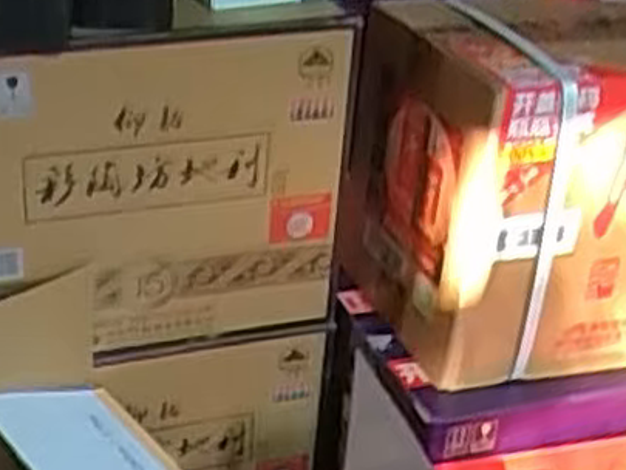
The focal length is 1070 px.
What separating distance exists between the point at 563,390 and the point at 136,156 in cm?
43.5

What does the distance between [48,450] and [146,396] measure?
18.2 cm

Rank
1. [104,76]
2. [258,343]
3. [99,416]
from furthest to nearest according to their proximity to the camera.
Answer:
[258,343] → [99,416] → [104,76]

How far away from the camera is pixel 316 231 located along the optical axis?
1008 millimetres

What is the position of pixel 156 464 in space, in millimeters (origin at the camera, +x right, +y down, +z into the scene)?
(-134, 197, 910)

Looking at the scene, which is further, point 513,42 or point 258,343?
point 258,343

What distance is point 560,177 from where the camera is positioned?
2.926 feet

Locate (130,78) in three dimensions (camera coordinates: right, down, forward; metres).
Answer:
(-0.147, -0.127, 0.855)

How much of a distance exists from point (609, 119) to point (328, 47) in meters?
0.236

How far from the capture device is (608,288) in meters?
0.972

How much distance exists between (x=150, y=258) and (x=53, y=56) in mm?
221

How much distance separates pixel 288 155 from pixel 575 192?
0.243 metres

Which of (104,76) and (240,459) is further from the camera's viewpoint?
(240,459)

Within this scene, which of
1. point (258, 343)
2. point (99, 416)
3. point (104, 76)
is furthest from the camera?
point (258, 343)

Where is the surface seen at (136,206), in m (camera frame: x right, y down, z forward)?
(-0.153, -0.025, 0.920)

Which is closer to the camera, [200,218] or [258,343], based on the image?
[200,218]

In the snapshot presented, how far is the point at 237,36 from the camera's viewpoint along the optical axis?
88.5cm

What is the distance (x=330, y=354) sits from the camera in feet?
3.573

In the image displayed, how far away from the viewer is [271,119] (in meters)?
0.936

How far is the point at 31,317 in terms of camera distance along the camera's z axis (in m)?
0.897

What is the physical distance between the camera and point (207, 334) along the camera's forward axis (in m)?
1.027

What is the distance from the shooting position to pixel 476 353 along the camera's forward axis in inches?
37.76

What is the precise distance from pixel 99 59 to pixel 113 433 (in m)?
0.331
